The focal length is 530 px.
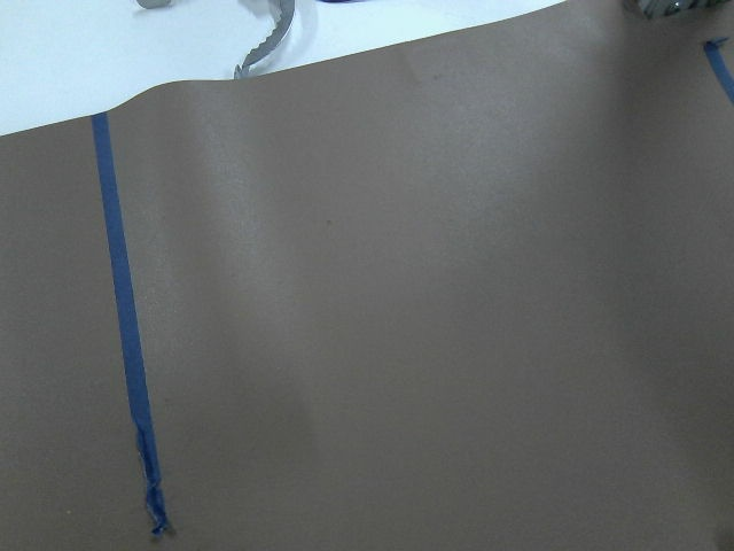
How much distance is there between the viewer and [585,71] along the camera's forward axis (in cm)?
35.2

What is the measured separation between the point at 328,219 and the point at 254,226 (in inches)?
1.72

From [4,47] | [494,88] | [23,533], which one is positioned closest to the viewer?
[23,533]

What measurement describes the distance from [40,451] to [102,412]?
0.113ft

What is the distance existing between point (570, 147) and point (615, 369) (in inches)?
5.46

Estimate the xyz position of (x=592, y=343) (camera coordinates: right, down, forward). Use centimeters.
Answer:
(12.1, 3.5, 28.7)

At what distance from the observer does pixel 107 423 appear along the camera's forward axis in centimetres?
27.4

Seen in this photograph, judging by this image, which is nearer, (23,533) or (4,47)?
(23,533)

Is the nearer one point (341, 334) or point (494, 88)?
point (341, 334)

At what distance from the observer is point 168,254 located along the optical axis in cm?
30.6

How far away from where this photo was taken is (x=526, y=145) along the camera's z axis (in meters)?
0.333

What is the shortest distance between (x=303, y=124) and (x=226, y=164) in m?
0.055

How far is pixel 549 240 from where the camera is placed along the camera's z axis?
310 mm

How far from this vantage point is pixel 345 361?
0.285 m

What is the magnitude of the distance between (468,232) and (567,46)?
15.7 cm

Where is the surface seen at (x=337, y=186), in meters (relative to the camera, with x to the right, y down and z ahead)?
(-0.018, -0.056, 0.322)

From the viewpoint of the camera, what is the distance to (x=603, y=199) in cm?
31.9

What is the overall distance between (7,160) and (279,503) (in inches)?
10.44

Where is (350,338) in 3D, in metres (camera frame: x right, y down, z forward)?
(-0.009, 0.032, 0.289)

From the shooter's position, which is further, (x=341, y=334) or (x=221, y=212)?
(x=221, y=212)

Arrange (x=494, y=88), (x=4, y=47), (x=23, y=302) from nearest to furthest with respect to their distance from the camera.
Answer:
1. (x=23, y=302)
2. (x=494, y=88)
3. (x=4, y=47)

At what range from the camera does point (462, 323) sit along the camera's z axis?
292 millimetres

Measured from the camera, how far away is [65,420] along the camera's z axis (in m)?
0.274
